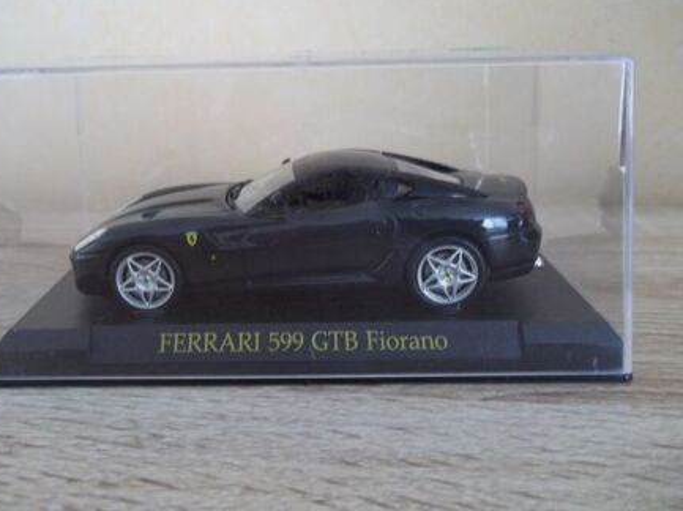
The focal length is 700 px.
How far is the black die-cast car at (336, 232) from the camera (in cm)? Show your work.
Edge pixels: (71, 250), (540, 247)
True size ≈ 11.1 cm
Apparent size = √((540 - 71)² + (250 - 247)²) = 469 px
Depth = focal length · true size / apparent size = 700 · 11.1 / 469 = 16.6 cm
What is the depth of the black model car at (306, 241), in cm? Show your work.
Edge pixels: (76, 244), (543, 235)
True size ≈ 11.0 cm
Apparent size = √((543 - 76)² + (244 - 235)²) = 467 px
Depth = focal length · true size / apparent size = 700 · 11.0 / 467 = 16.5 cm
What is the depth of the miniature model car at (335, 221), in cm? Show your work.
Edge pixels: (77, 242), (543, 236)
True size ≈ 11.0 cm
Apparent size = √((543 - 77)² + (242 - 236)²) = 466 px
Depth = focal length · true size / apparent size = 700 · 11.0 / 466 = 16.5 cm
